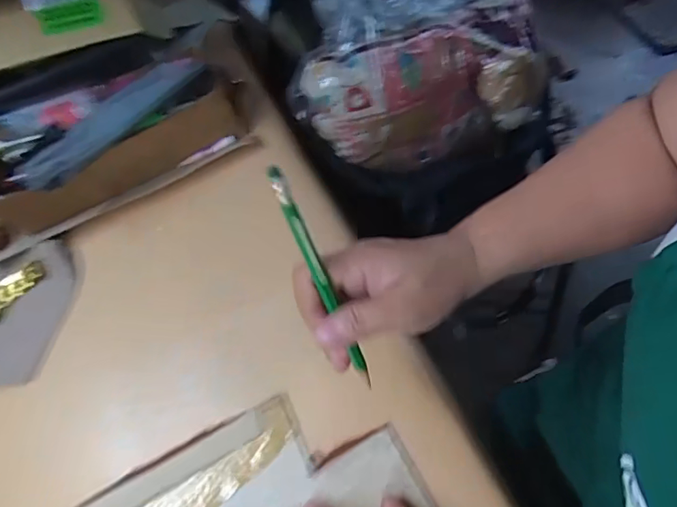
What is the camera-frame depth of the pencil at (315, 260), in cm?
28.1
